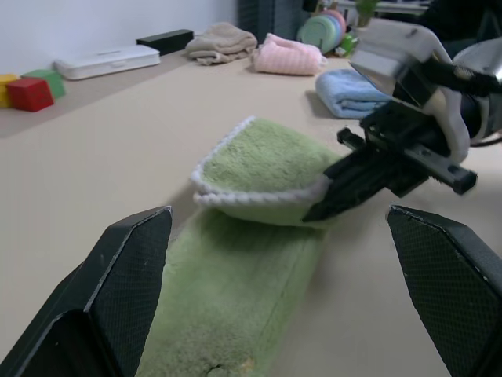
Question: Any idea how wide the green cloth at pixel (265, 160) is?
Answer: 0.100 metres

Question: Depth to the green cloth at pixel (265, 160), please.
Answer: 0.253 metres

